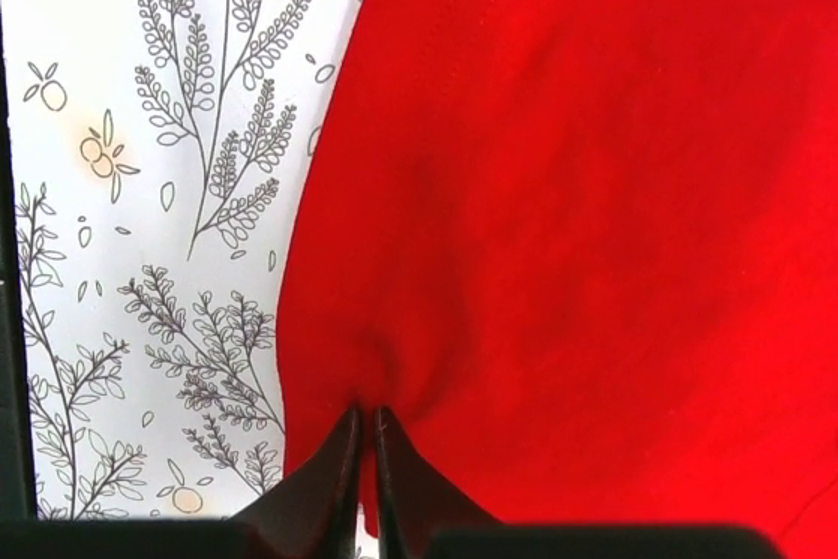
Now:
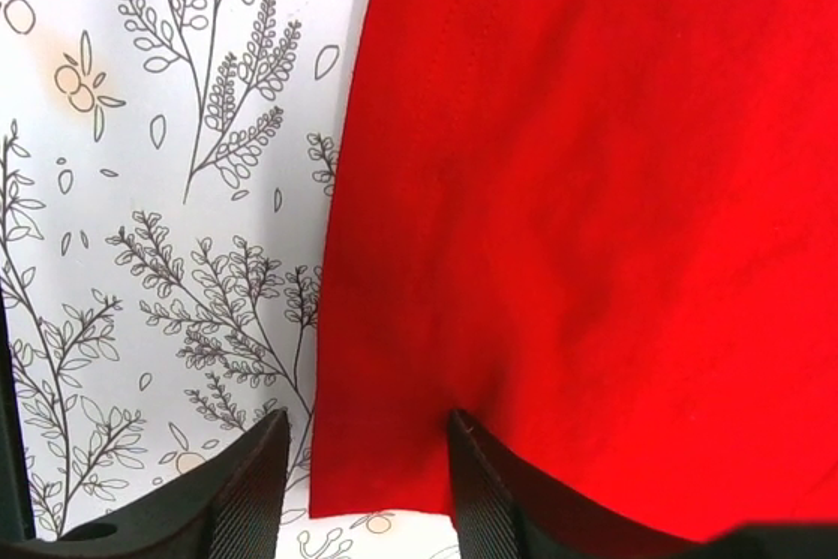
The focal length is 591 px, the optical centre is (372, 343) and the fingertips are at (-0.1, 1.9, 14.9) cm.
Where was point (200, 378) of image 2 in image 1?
[197, 418]
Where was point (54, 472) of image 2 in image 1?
[61, 499]
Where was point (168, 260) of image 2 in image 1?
[172, 309]
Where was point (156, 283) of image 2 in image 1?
[160, 330]
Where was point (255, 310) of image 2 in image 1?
[249, 359]
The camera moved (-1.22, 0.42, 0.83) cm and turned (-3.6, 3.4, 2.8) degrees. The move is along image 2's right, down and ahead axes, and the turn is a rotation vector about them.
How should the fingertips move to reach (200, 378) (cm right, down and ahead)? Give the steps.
Match in image 1: (197, 418)
Lens distortion: small
With the camera's turn undone = (197, 418) rotated by (3.6, -3.4, -2.8) degrees = (162, 391)
Shift in x = 162 - 200 = -38 px
Pixels from centre = 162 - 372 = -210 px
Depth = (focal length * move right - pixels from centre * move ahead) / shift = (591 * (-1.22) - (-210) * 0.83) / (-38) = (-721.02 - (-174.3)) / (-38) = -546.72 / (-38) = 14.4 cm
Right of the camera = (x - centre x) * depth / focal length = (200 - 372) * 14.4 / 591 = -4.2 cm
Down from the camera = (y - centre y) * depth / focal length = (378 - 343) * 14.4 / 591 = 0.9 cm
Offset = (right, down, depth) - fingertips = (-4.2, 0.9, 14.4) - (-0.1, 1.9, 14.9) = (-4.1, -1.0, -0.5) cm
Would closing now pinch that exact spot? maybe
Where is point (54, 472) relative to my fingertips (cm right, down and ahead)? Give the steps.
Match in image 1: (61, 499)
Lens distortion: small
With the camera's turn undone = (61, 499) rotated by (3.6, -3.4, -2.8) degrees = (27, 480)
Shift in x = 27 - 54 = -27 px
Pixels from centre = 27 - 372 = -345 px
Depth = (focal length * move right - pixels from centre * move ahead) / shift = (591 * (-1.22) - (-345) * 0.83) / (-27) = (-721.02 - (-286.35)) / (-27) = -434.67 / (-27) = 16.1 cm
Right of the camera ≈ -8.8 cm
Down from the camera ≈ 3.6 cm
Offset = (right, down, depth) - fingertips = (-8.8, 3.6, 16.1) - (-0.1, 1.9, 14.9) = (-8.7, 1.7, 1.2) cm
Would closing now pinch that exact spot? no
